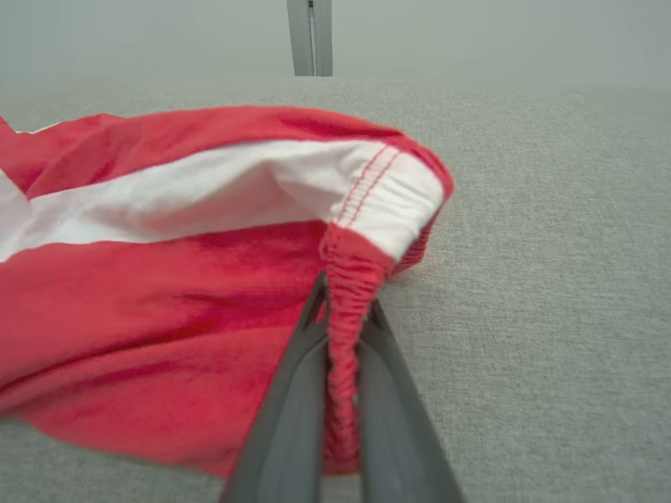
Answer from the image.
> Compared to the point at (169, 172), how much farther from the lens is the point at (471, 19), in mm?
446 millimetres.
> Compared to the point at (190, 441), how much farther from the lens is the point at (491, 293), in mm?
47 millimetres.
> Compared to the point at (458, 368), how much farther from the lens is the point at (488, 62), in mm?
473 millimetres.
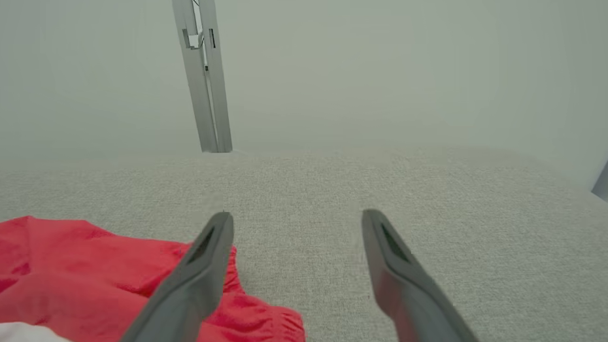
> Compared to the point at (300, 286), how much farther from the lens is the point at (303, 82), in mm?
474 millimetres.
